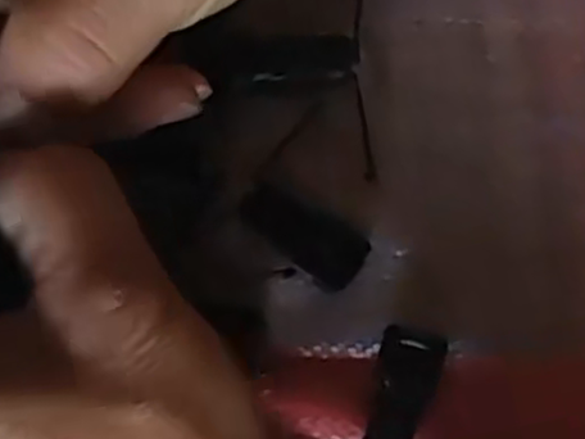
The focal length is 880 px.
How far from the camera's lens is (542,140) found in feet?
1.00

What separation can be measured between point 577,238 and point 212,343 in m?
0.16

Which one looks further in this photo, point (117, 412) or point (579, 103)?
point (579, 103)

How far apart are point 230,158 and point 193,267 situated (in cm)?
4.0

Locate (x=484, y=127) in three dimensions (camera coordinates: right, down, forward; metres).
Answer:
(0.068, -0.033, 0.310)

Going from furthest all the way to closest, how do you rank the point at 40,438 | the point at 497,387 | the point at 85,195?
1. the point at 497,387
2. the point at 85,195
3. the point at 40,438

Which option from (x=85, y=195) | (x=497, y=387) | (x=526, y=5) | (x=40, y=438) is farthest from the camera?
(x=526, y=5)

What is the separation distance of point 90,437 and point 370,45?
196mm

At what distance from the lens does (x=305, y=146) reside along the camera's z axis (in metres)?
0.31

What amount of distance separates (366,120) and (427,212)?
40 mm

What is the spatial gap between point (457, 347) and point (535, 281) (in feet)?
0.12

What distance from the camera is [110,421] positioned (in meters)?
0.17

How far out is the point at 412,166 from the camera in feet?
1.01

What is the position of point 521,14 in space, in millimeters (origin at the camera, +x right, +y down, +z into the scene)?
(83, -74, 315)

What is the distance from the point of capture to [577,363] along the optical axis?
28.5 centimetres

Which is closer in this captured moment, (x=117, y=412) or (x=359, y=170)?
(x=117, y=412)

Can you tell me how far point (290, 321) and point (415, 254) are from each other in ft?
0.16

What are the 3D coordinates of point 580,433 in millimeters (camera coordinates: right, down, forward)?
(95, 70, 280)

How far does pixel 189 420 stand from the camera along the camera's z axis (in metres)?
0.17

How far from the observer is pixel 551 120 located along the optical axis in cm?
30.7

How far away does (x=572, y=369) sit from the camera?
0.28 metres

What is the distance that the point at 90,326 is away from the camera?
0.17m

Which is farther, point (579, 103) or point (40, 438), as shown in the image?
point (579, 103)
